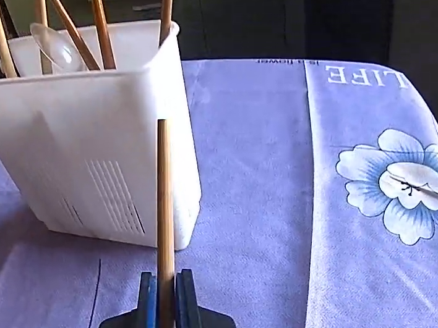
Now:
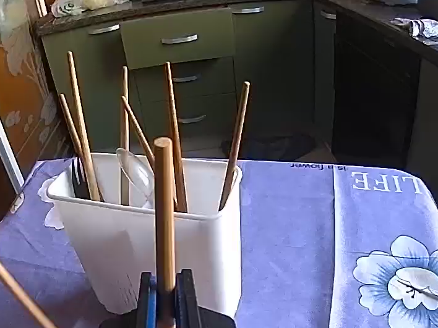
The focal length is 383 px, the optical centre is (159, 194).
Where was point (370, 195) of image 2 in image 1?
[349, 89]
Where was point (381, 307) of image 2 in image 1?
[373, 206]
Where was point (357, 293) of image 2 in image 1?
[344, 191]
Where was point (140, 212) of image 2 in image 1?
[51, 81]
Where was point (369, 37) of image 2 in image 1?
out of view
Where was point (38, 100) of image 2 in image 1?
out of view
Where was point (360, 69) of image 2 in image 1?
out of view
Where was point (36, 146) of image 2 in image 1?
out of view
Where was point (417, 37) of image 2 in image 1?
out of view
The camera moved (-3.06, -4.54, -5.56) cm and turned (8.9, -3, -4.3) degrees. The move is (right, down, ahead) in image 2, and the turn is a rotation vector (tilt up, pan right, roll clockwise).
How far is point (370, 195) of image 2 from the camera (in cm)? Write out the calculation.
Match in image 1: (349, 89)
Lens distortion: too large to triangulate
Depth ≈ 45.1 cm
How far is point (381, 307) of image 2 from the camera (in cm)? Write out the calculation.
Match in image 1: (373, 206)
Lens distortion: too large to triangulate
Depth ≈ 31.9 cm
